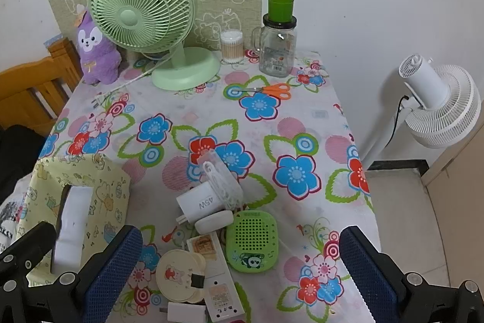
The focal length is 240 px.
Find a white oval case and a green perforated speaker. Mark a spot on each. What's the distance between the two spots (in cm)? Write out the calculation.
White oval case: at (214, 221), depth ≈ 30.6 cm
Green perforated speaker: at (252, 240), depth ≈ 32.0 cm
Gap across the image ≈ 6.0 cm
Depth gap = 32.0 - 30.6 = 1.4 cm
Total distance = √(gap across the image² + depth gap²) = √(6.0² + 1.4²) = 6.2 cm
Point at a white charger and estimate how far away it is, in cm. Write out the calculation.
Location: (200, 201)
Edges: (182, 211), (216, 194)
Size in pixels = √((216 - 182)² + (211 - 194)²) = 38 px
Real size ≈ 5.6 cm
Depth = focal length × real size / size in pixels = 240 × 5.6 / 38 = 35.4 cm
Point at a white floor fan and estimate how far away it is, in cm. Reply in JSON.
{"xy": [438, 101], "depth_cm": 48.3}
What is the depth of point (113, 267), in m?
0.079
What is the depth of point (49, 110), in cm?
73.1
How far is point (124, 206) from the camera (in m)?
0.342
